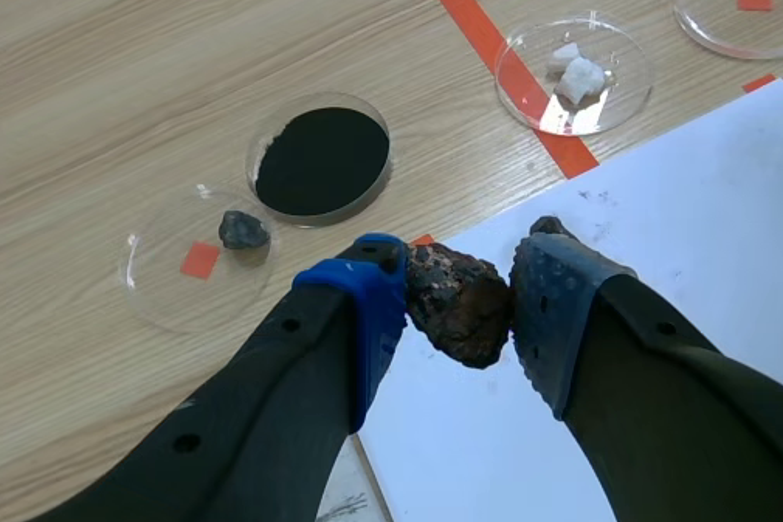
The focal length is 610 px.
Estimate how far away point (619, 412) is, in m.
0.109
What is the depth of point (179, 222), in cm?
37.2
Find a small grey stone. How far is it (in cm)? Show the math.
Position in the image: (242, 231)
Edges: (219, 230), (265, 230)
Span in the image = 265 - 219 = 46 px
Real span: about 2.6 cm
Depth = focal length * real span / span in the image = 610 * 2.6 / 46 = 34.5 cm
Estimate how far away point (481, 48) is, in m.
0.394
